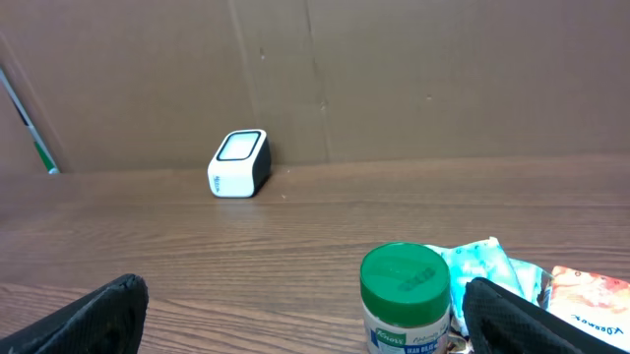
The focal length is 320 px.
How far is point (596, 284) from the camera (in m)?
0.267
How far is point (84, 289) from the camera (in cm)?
40.6
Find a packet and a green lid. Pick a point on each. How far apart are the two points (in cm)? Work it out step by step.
Packet: pixel (589, 299), depth ≈ 25.6 cm
Green lid: pixel (406, 278), depth ≈ 23.1 cm
Difference in the image plane ≈ 15.8 cm
Depth difference = 25.6 - 23.1 = 2.5 cm
Total distance = √(difference in the image plane² + depth difference²) = √(15.8² + 2.5²) = 16.0 cm
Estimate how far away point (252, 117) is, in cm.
65.8
